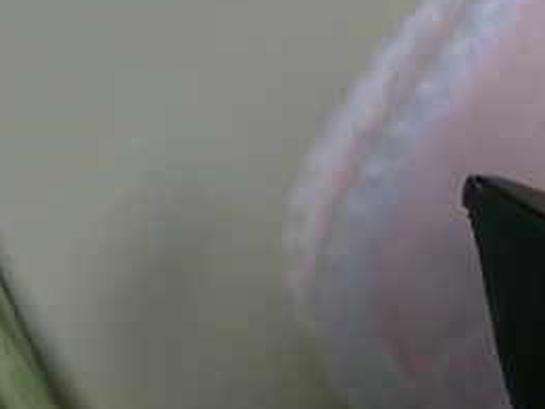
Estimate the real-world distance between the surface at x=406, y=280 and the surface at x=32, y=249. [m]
0.106
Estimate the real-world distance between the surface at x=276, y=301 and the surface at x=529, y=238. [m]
0.099
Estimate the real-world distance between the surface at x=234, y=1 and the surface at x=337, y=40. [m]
0.035
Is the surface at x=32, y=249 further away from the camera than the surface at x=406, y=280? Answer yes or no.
Yes
